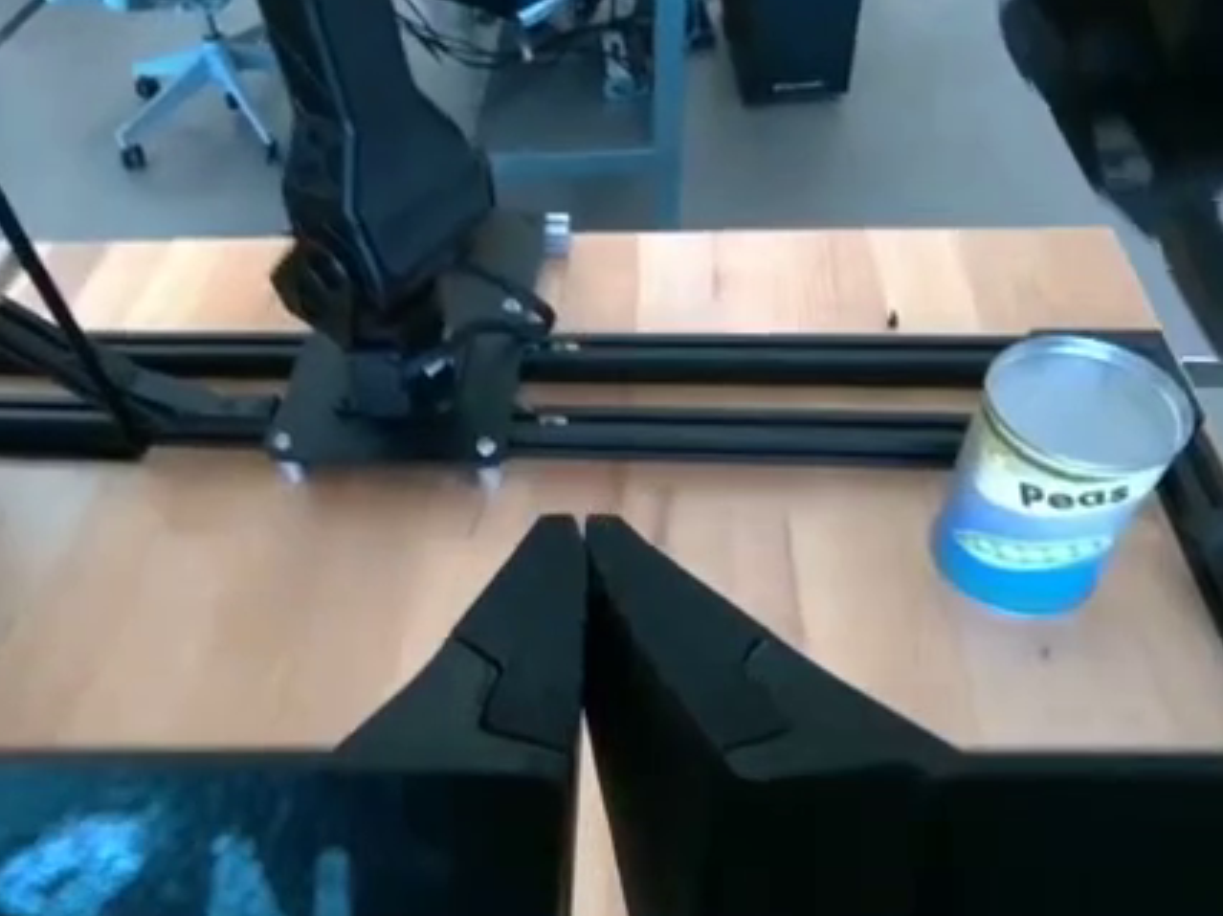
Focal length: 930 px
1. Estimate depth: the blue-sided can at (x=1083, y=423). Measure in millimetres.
I'd estimate 332 millimetres.
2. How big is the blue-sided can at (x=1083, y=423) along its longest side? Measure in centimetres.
Somewhere around 11.5 centimetres.
